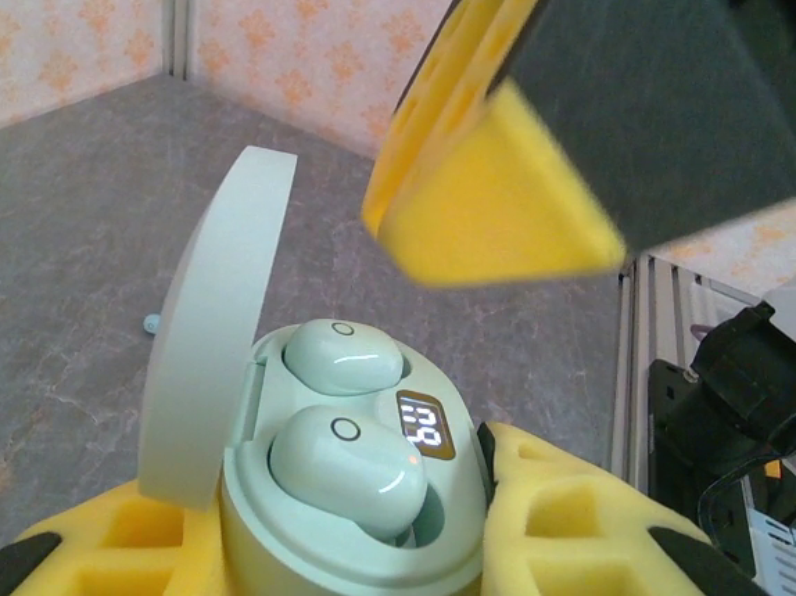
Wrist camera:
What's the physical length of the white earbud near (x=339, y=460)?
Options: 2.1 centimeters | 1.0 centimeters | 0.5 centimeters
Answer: 2.1 centimeters
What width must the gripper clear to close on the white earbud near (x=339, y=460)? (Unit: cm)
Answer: 1.3 centimeters
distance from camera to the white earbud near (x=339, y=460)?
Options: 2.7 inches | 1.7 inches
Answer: 2.7 inches
